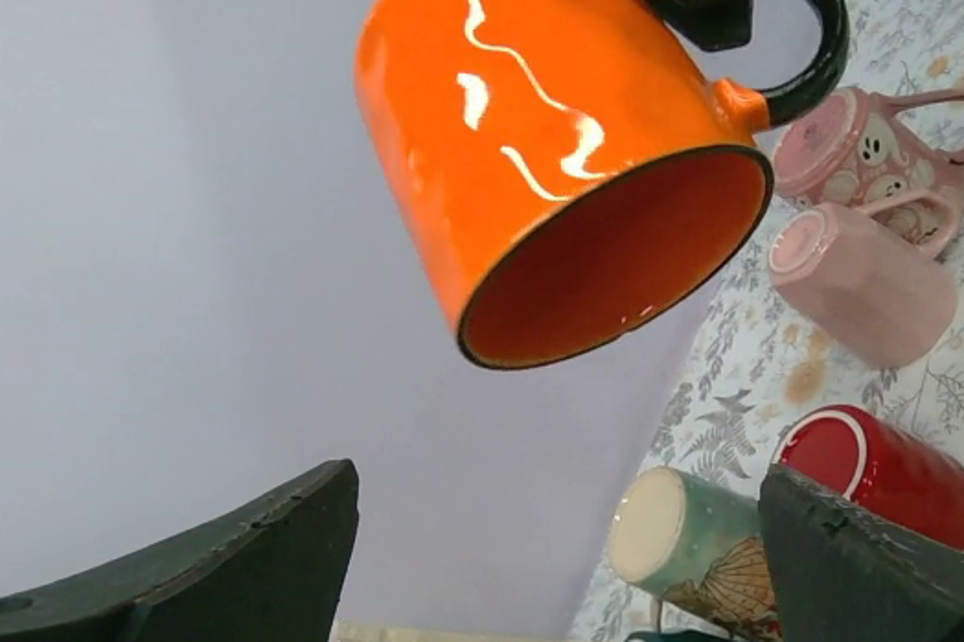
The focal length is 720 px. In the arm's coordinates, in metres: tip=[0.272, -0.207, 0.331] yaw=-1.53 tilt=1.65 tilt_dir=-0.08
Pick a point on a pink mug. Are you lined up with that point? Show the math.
Pink mug: at (878, 291)
Spot straight below the gripper: right of the picture
Gap right in the picture ≈ -0.002 m
Gap up in the picture ≈ 0.283 m
Picture right, in the arm's axes = (cos(yaw), sin(yaw)) = (cos(-1.53), sin(-1.53)) = (0.041, -0.999)
Picture up, in the arm's axes = (-sin(yaw), cos(yaw)) = (0.999, 0.041)
Move = gap right × picture right + gap up × picture up = -0.002 × (0.041, -0.999) + 0.283 × (0.999, 0.041) = (0.283, 0.014) m
Target = tip + move = (0.272, -0.207) + (0.283, 0.014) = (0.555, -0.193) m
Length of the move = √(0.283² + 0.014²) = 0.283 m
Lined up (within 0.02 m)? 0.283 ≥ 0.02, so no
